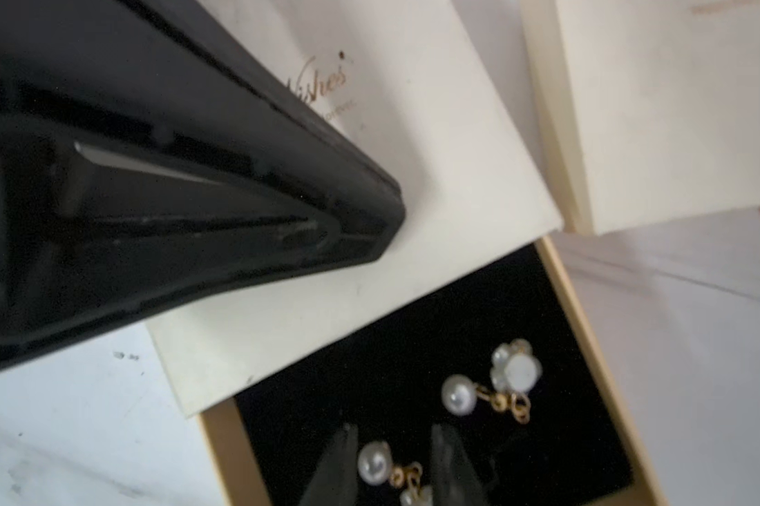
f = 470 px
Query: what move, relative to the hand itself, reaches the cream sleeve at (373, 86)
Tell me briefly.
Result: About 0.2 inches left, 2.5 inches up and 1.5 inches forward.
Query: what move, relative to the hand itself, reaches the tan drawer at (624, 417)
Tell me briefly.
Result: About 1.9 inches right, 0.2 inches up and 0.2 inches forward.
